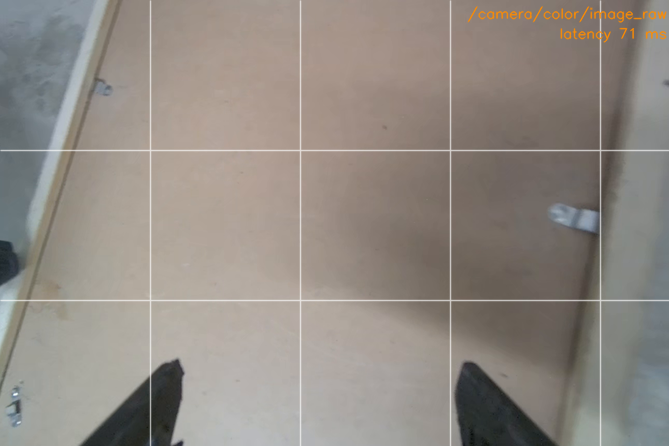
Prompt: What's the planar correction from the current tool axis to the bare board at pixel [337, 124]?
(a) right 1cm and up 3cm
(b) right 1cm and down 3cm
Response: a

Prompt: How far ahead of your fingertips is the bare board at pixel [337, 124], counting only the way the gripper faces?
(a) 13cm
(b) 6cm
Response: a

